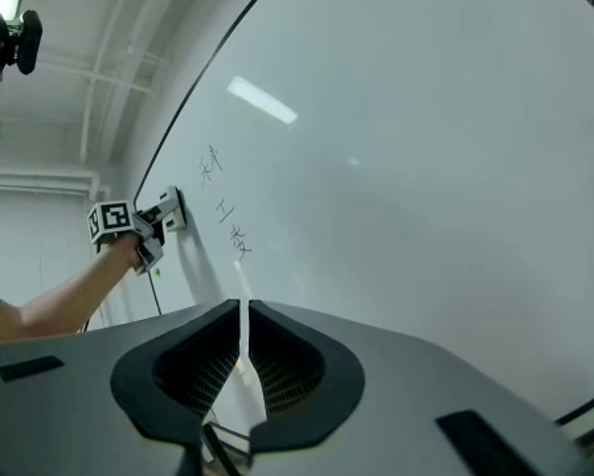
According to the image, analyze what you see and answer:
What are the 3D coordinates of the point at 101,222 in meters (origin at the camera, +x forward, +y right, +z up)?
(0.261, -0.357, 0.013)

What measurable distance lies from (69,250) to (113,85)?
1.74m

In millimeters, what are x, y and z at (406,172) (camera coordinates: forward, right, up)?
(202, 120, 65)

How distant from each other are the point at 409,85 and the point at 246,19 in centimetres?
36.2

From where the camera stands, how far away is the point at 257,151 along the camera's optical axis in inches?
11.74

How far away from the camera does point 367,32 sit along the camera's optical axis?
0.18 metres

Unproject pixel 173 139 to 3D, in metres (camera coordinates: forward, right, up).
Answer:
(0.436, -0.334, 0.268)

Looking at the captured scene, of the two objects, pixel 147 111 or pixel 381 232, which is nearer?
pixel 381 232

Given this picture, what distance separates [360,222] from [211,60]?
483 millimetres

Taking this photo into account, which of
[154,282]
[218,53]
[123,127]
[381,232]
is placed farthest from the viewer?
[123,127]

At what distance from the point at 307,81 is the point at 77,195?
2668mm

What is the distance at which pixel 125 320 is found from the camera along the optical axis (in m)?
1.48

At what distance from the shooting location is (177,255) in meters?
0.48

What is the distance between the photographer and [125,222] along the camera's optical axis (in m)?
0.30

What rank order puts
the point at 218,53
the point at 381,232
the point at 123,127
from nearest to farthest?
1. the point at 381,232
2. the point at 218,53
3. the point at 123,127

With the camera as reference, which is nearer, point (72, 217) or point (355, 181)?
point (355, 181)

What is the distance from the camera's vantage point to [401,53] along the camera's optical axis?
169 mm

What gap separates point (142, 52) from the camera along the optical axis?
0.86 m

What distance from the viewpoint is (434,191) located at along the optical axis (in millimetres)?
191

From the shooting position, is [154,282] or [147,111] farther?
[147,111]

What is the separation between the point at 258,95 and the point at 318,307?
344 millimetres

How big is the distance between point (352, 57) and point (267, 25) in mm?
196

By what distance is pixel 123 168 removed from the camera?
178.5 centimetres
